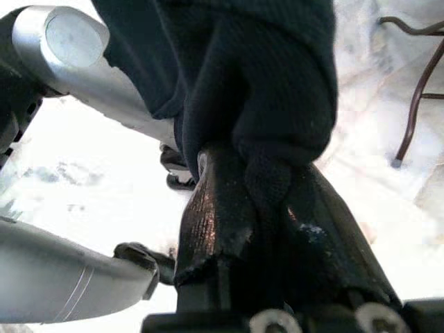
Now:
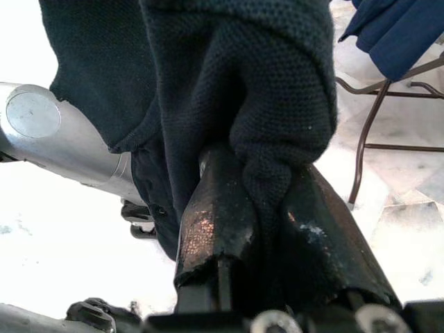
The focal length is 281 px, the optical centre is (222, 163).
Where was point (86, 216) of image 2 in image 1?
[124, 165]
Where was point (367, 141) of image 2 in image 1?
[425, 91]
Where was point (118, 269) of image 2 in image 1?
[156, 217]
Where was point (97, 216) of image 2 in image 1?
[134, 166]
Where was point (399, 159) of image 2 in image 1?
out of view
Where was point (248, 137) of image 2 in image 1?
on the gripper
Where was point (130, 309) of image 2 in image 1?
[168, 255]
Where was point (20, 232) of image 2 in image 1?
[65, 179]
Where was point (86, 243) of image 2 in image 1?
[125, 192]
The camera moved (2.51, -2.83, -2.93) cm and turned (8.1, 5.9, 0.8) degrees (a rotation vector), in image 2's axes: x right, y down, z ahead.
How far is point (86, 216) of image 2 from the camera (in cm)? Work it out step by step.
Same point in image 1: (124, 165)
Lens distortion: small
Corrected for the turn = (124, 165) rotated by (-8.1, -5.9, -0.8) degrees = (89, 208)
Disparity in y = 208 − 216 = -8 px, too small to triangulate
Depth by eye ≈ 87.1 cm
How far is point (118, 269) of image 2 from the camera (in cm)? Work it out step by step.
Same point in image 1: (156, 217)
Lens distortion: small
Corrected for the turn = (156, 217) rotated by (-8.1, -5.9, -0.8) degrees = (122, 263)
Disparity in y = 263 − 269 = -6 px, too small to triangulate
Depth by eye ≈ 79.8 cm
